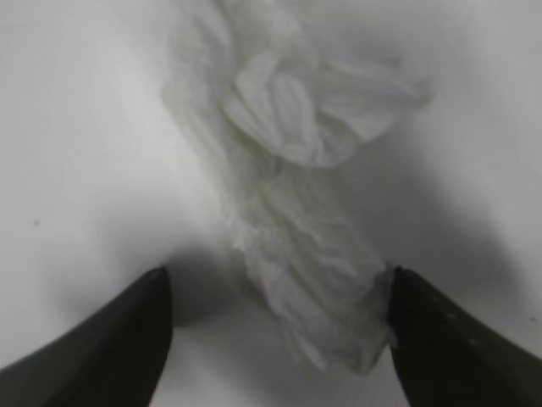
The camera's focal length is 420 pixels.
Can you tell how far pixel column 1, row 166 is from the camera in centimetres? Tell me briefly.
Around 11.9 cm.

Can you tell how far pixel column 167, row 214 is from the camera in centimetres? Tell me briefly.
Around 12.4 cm.

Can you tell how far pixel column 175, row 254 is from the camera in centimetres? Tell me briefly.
Around 12.7 cm.

